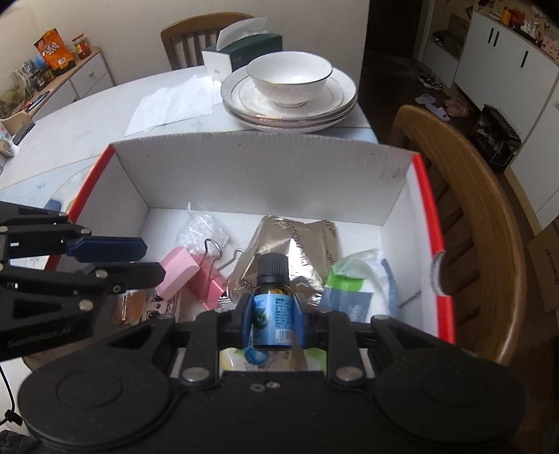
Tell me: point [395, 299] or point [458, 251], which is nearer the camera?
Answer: point [395, 299]
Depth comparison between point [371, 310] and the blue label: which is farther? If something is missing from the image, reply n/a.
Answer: point [371, 310]
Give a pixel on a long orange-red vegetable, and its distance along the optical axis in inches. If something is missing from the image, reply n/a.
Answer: n/a
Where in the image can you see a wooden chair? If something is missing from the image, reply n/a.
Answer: [482, 217]
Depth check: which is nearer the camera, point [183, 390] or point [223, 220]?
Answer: point [183, 390]
